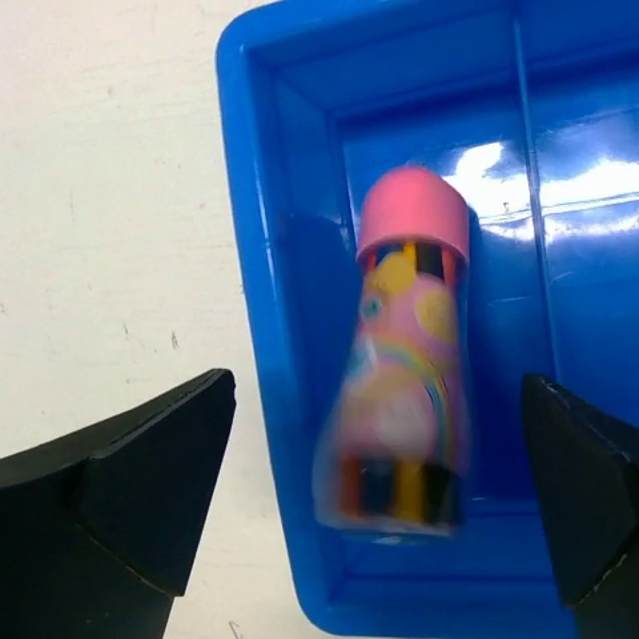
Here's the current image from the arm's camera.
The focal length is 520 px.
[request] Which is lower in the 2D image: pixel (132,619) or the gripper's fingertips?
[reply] pixel (132,619)
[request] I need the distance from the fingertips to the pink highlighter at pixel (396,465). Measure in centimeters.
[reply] roughly 2.4 cm
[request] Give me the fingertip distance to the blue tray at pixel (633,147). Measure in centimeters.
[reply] roughly 14.3 cm
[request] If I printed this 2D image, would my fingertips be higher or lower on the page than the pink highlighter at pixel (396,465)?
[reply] higher
